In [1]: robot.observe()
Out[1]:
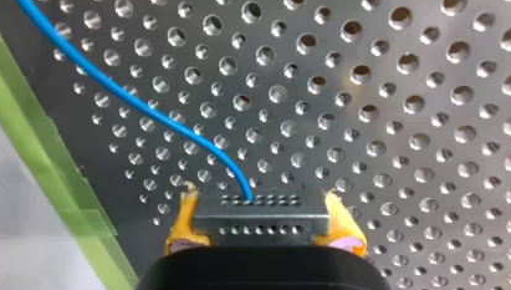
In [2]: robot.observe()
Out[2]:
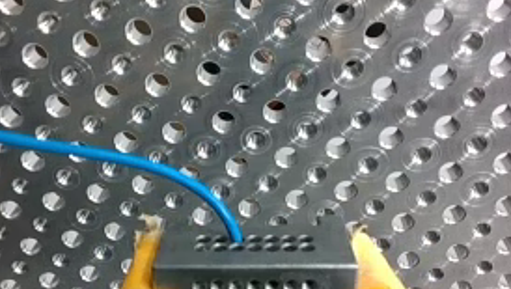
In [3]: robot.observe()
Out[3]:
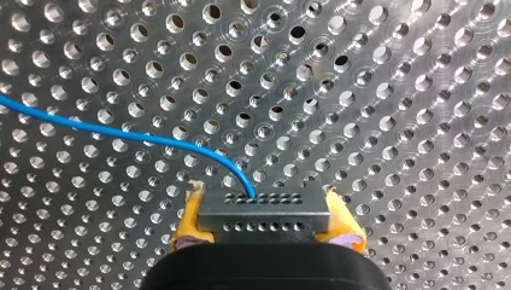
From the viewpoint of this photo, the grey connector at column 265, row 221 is 113 mm away.
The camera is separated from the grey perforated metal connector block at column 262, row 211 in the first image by 116 mm.
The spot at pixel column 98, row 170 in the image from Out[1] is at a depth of 244 mm.
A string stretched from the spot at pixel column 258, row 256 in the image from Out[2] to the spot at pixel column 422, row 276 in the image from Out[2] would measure 153 mm.
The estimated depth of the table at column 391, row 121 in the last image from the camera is 209 mm.
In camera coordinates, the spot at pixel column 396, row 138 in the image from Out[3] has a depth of 214 mm.
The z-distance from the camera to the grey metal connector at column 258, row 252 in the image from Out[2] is 116 mm.
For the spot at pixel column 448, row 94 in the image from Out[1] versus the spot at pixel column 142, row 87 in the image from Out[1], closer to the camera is the spot at pixel column 448, row 94 in the image from Out[1].
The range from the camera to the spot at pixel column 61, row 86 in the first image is 216 mm.
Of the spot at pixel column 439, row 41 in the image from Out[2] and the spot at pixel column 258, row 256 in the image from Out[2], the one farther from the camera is the spot at pixel column 439, row 41 in the image from Out[2].
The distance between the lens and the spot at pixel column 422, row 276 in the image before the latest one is 245 mm.
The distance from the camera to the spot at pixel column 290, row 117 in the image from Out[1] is 193 mm.
